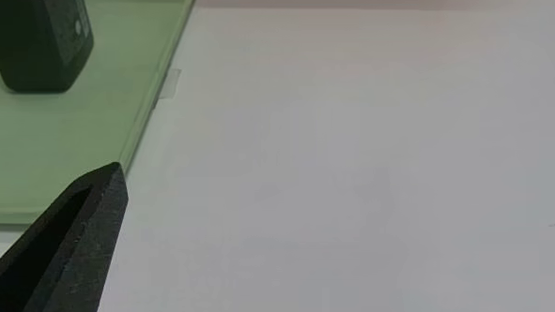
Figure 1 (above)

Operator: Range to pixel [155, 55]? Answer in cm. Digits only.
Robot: 37.8
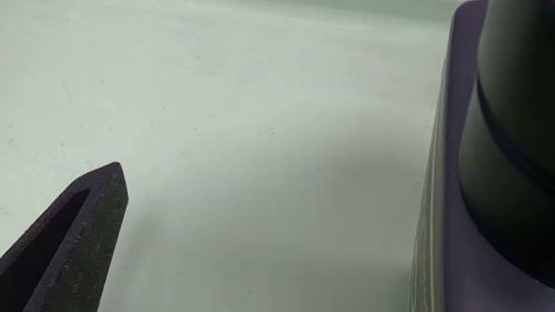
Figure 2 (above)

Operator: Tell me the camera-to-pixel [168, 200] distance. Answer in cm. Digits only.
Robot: 20.0
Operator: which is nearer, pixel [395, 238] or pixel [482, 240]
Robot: pixel [482, 240]
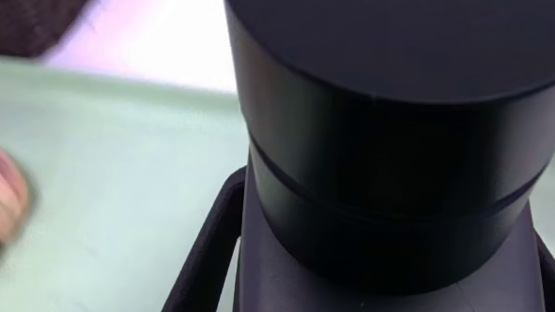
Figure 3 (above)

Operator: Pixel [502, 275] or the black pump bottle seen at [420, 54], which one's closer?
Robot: black pump bottle seen at [420, 54]
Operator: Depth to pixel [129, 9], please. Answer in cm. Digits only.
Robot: 36.0
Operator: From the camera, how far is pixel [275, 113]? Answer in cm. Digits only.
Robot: 5.5
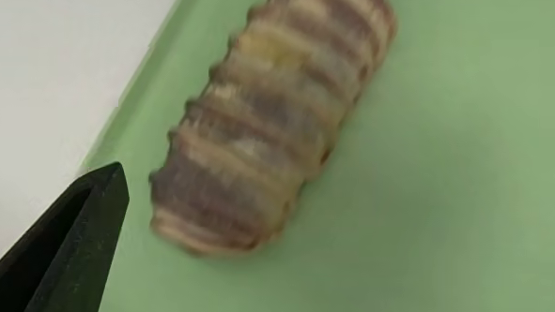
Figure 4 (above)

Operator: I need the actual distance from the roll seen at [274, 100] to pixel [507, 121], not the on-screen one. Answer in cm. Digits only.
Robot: 11.1
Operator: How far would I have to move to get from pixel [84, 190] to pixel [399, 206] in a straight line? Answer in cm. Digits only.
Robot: 19.8
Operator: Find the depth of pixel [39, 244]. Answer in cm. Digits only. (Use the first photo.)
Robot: 9.2
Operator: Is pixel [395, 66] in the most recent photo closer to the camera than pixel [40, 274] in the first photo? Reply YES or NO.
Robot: NO
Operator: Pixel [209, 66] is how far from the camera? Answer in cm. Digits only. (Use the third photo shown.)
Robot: 31.7
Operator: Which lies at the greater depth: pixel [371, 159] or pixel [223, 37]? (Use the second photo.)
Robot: pixel [223, 37]
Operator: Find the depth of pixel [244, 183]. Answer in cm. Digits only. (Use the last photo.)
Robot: 26.2
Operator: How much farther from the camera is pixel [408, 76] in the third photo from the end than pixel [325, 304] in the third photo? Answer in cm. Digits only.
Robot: 14.5
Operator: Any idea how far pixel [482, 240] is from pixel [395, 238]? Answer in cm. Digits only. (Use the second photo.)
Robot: 11.5
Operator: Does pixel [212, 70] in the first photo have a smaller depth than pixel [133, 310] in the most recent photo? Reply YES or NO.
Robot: NO
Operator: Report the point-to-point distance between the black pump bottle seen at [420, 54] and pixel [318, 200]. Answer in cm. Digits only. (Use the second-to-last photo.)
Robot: 1.9
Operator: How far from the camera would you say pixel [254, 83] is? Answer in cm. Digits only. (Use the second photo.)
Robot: 22.4
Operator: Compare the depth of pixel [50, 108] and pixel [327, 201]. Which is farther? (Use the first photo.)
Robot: pixel [50, 108]
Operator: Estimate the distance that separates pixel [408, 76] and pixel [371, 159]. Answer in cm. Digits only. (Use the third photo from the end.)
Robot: 3.8
